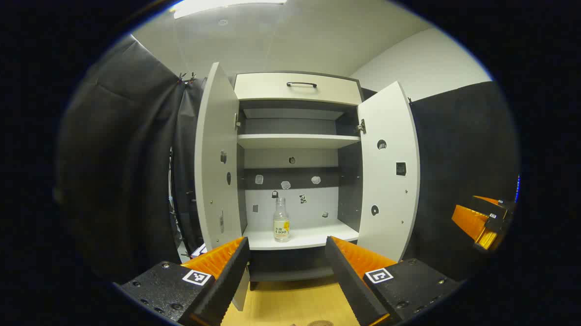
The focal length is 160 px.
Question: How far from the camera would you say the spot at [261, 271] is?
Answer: 0.510 m.

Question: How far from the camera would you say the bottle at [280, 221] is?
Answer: 0.513 m.

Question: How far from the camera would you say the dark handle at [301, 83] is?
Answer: 0.530 m.

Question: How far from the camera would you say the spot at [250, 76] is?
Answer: 0.521 m.

